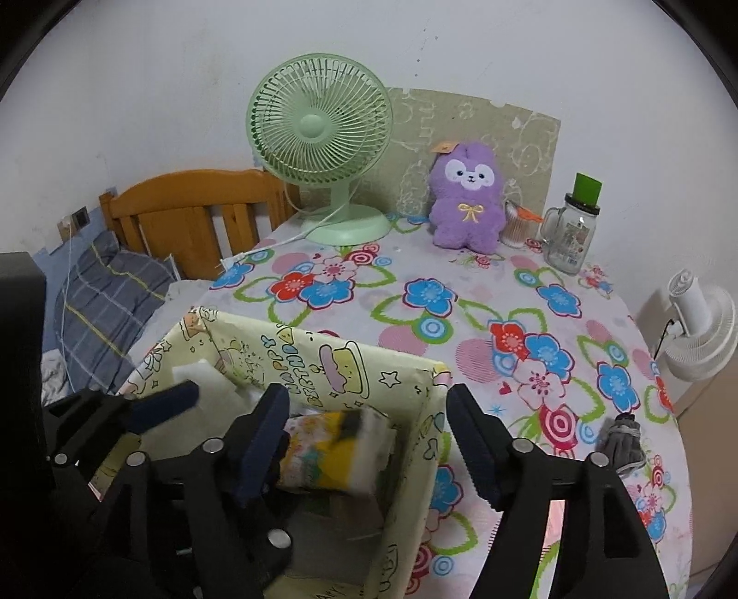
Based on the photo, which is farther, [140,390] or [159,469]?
[140,390]

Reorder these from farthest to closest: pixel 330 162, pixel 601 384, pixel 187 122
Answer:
pixel 187 122
pixel 330 162
pixel 601 384

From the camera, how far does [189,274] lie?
0.843 m

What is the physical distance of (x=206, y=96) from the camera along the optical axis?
0.476m

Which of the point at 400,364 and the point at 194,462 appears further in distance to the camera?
the point at 400,364

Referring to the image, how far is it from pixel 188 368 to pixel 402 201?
0.547 m

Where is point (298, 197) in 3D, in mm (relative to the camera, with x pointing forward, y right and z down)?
(629, -164, -286)

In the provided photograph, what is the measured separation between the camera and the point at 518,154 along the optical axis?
450 millimetres

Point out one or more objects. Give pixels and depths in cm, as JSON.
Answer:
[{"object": "purple plush toy", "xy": [466, 198], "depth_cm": 43.4}, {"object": "box", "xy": [323, 360], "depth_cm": 18.2}, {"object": "mint-green desk fan", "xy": [323, 152], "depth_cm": 35.1}, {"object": "yellow cartoon-printed soft packet", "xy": [332, 452], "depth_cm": 14.3}, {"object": "green lid", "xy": [587, 190], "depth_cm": 34.0}, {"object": "floral tablecloth", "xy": [508, 323], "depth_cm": 33.3}]

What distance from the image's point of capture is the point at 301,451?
0.151 meters

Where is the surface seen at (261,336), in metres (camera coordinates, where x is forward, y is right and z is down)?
(0.187, -0.072, 0.014)

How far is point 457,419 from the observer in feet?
0.324

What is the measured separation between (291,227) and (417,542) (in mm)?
558

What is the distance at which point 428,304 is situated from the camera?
1.182 ft

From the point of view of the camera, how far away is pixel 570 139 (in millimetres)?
384

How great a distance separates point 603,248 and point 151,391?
0.833 m

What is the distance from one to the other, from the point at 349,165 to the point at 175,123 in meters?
0.631

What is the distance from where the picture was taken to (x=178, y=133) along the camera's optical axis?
0.550 metres
